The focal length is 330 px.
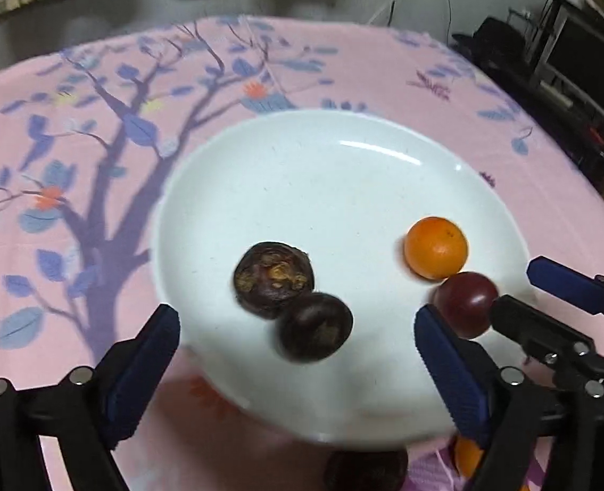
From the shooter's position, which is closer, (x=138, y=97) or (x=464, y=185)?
(x=464, y=185)

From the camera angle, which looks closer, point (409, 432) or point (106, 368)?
point (106, 368)

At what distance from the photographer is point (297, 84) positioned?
34.1 centimetres

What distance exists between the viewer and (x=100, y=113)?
0.265 metres

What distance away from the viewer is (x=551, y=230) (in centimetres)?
26.3

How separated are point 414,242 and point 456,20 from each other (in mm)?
1267

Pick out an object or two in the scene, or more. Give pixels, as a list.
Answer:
- shelf (594, 69)

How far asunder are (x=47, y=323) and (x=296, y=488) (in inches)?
6.78

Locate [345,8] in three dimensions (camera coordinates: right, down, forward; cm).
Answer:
(14.4, -75.5, 84.6)

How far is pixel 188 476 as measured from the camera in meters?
0.127

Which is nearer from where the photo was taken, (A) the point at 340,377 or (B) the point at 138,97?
(A) the point at 340,377

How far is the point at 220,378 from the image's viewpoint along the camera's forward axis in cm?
13.0

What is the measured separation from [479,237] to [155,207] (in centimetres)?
25.0

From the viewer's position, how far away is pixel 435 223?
198mm

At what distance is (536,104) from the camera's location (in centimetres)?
78.4

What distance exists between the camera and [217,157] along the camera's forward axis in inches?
8.76

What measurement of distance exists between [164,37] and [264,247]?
406 mm

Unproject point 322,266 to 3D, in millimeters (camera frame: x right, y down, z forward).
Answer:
(13, 13, 208)
